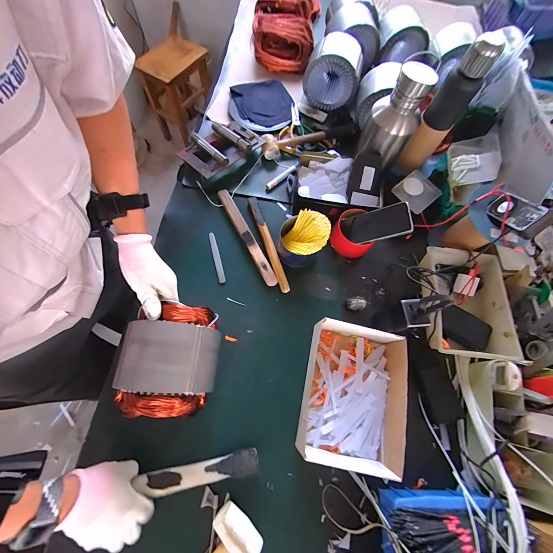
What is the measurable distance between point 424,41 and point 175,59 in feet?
4.34

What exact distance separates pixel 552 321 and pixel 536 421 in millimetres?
244

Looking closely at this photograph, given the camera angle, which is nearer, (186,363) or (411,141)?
(186,363)

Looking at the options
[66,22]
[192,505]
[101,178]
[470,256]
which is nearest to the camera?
[66,22]

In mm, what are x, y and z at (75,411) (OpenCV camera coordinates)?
(-894, 602, 1136)

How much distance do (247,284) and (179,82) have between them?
1.69 metres

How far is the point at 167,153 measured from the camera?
1.66 metres

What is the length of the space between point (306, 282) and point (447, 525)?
46.6 cm

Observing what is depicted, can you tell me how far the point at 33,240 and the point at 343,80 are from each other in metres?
0.80

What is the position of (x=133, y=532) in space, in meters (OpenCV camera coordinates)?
(-0.215, 0.385, 0.385)

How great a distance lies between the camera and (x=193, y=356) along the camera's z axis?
0.39 meters

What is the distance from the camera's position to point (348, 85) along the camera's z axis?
0.71 metres

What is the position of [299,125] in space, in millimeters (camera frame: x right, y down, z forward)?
(69, -443, 752)

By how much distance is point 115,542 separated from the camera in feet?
1.23

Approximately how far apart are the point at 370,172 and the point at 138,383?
65.2cm

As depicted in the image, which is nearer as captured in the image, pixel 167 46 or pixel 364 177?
pixel 364 177

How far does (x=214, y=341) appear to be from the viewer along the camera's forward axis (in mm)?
443

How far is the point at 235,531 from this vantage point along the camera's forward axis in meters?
0.41

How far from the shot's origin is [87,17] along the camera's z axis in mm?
209

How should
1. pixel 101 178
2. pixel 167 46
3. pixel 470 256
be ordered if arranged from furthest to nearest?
pixel 167 46 → pixel 470 256 → pixel 101 178

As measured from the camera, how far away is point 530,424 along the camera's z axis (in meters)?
0.46

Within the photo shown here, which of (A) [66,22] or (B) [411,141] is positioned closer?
(A) [66,22]

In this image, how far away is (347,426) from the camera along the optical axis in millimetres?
497
